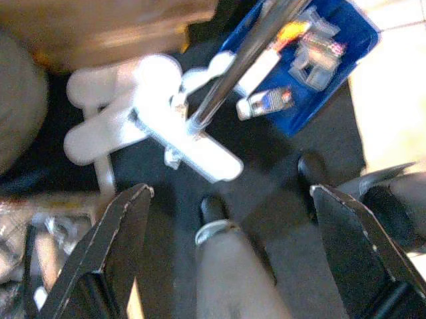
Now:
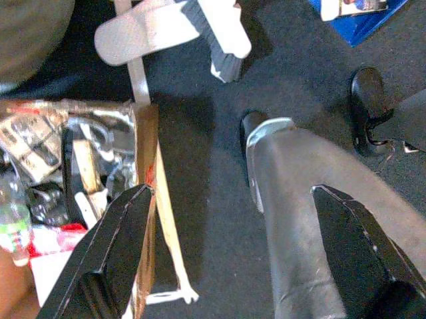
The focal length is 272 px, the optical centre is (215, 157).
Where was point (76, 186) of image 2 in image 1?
[35, 282]
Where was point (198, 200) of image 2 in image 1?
[164, 284]
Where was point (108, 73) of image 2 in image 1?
[75, 167]
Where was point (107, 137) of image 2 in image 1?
[70, 232]
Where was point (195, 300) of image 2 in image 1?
out of view
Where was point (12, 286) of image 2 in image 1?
out of view
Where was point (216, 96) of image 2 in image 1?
[176, 183]
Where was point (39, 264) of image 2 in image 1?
out of view
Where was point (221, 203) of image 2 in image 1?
[186, 286]
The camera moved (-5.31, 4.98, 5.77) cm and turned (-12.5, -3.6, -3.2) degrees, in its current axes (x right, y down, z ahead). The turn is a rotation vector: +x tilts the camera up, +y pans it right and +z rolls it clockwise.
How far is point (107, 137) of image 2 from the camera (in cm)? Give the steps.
Same point in image 1: (70, 232)
Lens distortion: small
Corrected for the turn = (70, 232) rotated by (12.5, 3.6, 3.2) degrees = (93, 162)
Parallax in y = 162 - 137 = 25 px
Pixels from centre = 162 - 157 = 5 px
Depth = (focal length × move down - pixels from centre × move ahead) / parallax = (272 × 4.98 - 5 × 5.77) / 25 = (1354.56 - 28.85) / 25 = 1325.71 / 25 = 53.0 cm
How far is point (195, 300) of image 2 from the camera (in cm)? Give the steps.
Same point in image 1: out of view, so can't triangulate
Depth ≈ 71.6 cm
